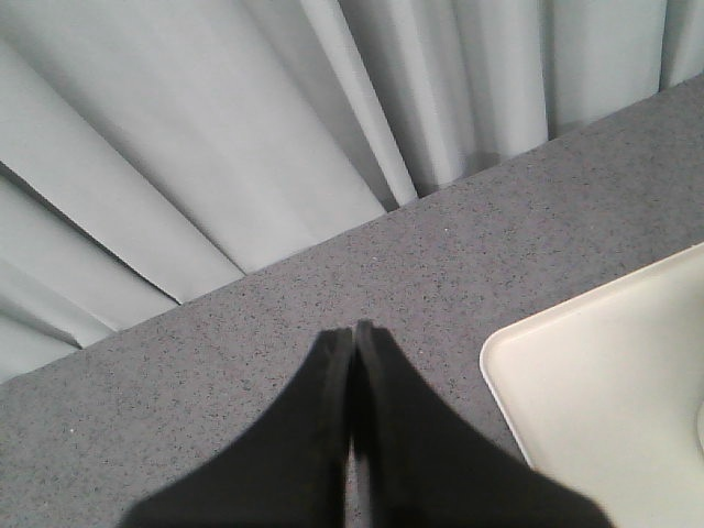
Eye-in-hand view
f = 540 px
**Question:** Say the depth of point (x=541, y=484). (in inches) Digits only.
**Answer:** 2.5

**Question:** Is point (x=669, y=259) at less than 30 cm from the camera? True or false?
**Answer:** False.

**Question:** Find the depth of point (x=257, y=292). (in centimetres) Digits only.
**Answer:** 65.0

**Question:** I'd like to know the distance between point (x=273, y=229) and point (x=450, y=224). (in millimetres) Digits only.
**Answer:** 207

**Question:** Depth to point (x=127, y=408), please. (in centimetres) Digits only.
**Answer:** 60.5

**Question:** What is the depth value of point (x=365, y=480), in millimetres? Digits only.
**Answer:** 87

